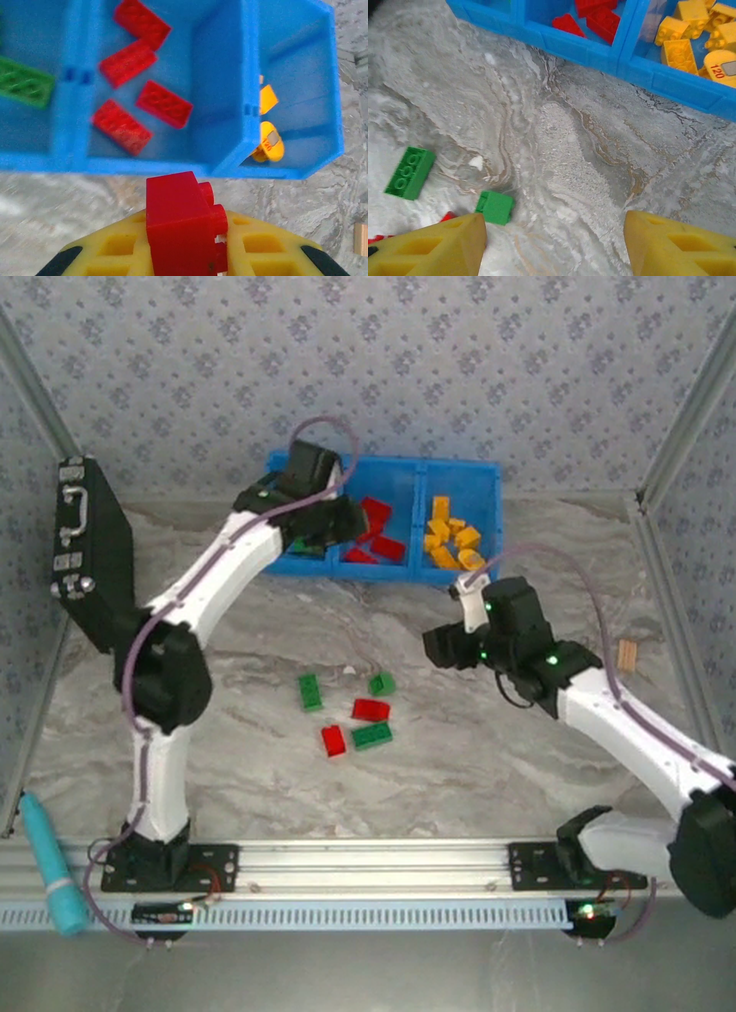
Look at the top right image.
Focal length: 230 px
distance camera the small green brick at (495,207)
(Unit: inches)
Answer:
around 9.5 in
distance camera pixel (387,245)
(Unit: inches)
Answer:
around 2.6 in
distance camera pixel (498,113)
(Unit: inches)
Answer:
around 12.6 in
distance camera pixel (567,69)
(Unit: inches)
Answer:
around 13.1 in
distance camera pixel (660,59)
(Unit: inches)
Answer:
around 12.1 in
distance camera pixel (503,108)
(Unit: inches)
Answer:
around 12.7 in
